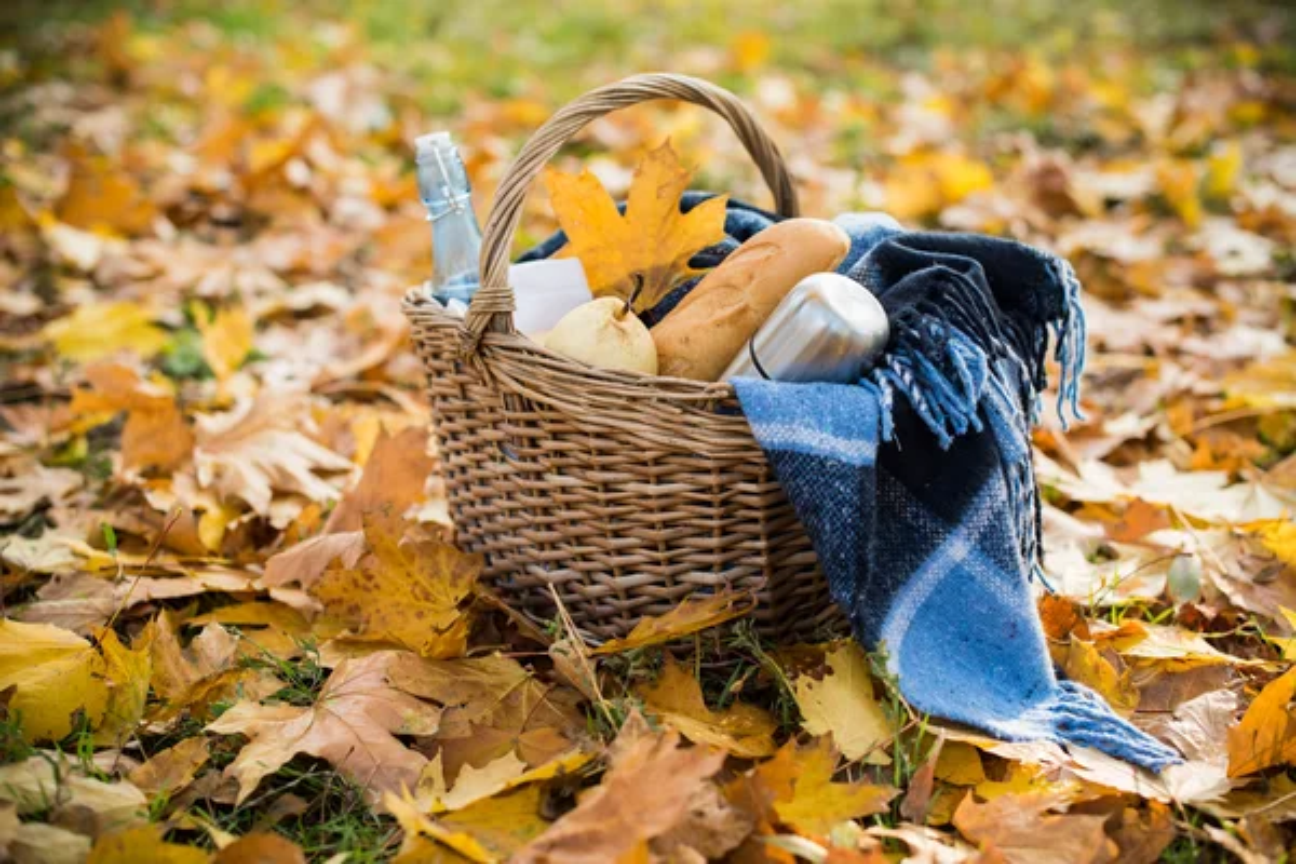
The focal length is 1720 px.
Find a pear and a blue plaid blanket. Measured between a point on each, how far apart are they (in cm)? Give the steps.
Pear: at (605, 338), depth ≈ 138.9 cm
Blue plaid blanket: at (940, 471), depth ≈ 135.1 cm
Gap in the image plane ≈ 28.6 cm
Depth gap = 138.9 − 135.1 = 3.8 cm
Total distance = √(gap in the image plane² + depth gap²) = √(28.6² + 3.8²) = 28.9 cm
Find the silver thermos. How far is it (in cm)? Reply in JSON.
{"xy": [817, 335], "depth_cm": 132.0}
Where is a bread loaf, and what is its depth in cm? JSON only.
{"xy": [744, 297], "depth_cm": 141.5}
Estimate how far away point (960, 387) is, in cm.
132.6
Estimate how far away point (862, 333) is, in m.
1.326
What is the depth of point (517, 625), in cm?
150.8
